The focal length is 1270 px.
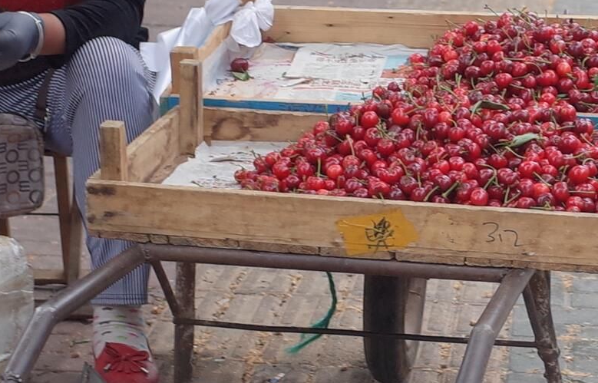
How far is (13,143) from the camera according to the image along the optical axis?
11.1 feet

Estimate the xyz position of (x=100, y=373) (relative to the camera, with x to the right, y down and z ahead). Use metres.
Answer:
(-0.50, 0.46, 3.20)

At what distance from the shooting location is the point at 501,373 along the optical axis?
3538mm

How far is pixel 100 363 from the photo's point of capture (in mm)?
3193

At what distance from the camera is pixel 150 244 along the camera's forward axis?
8.35 feet

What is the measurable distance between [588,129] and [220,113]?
89cm

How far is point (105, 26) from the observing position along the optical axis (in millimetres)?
3323

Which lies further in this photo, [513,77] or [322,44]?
[322,44]

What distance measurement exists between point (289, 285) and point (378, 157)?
5.02 feet

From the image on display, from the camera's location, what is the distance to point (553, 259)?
7.78ft

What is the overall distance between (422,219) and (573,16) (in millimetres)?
1380

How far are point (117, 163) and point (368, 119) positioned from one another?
58cm

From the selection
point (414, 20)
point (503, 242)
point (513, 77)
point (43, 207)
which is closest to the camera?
point (503, 242)

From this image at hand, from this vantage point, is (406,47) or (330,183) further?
(406,47)

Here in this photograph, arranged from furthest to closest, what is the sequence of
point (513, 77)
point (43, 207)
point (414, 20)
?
point (43, 207) > point (414, 20) > point (513, 77)

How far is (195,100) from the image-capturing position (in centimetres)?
302

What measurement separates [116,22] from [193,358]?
0.97 metres

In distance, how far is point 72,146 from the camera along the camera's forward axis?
11.0 feet

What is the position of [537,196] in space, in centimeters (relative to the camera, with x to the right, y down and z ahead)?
(47, 1, 250)

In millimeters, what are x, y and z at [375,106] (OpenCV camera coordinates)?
(172, -190, 2841)

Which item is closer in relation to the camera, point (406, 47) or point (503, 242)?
point (503, 242)

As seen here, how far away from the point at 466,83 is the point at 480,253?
2.73ft

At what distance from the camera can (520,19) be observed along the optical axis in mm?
3400
